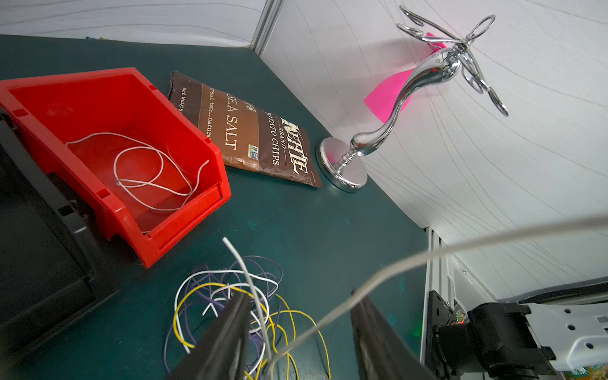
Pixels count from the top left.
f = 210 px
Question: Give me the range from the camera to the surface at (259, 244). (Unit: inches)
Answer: 12

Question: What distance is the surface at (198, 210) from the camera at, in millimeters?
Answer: 243

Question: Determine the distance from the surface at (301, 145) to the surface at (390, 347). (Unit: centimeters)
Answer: 42

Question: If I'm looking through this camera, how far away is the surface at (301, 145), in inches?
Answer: 18

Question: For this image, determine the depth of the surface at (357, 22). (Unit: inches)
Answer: 20

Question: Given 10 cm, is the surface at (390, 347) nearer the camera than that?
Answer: Yes

